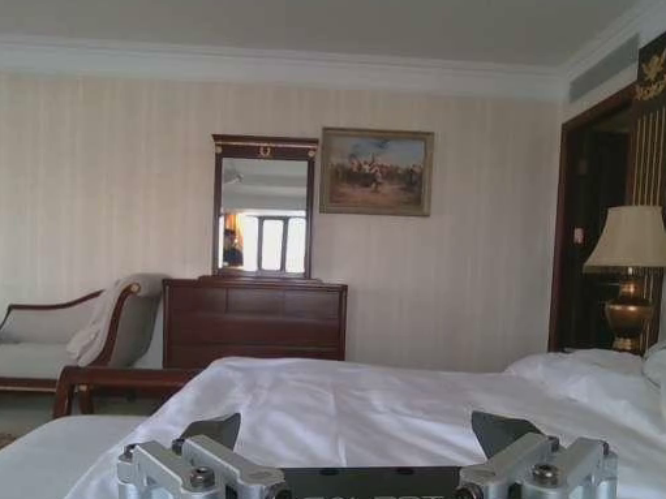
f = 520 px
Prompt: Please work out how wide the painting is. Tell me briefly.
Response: Around 79 cm across.

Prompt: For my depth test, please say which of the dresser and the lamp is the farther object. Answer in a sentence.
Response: My answer is the dresser.

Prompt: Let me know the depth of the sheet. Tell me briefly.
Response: Roughly 123 cm.

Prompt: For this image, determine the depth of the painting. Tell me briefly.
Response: 369 cm or so.

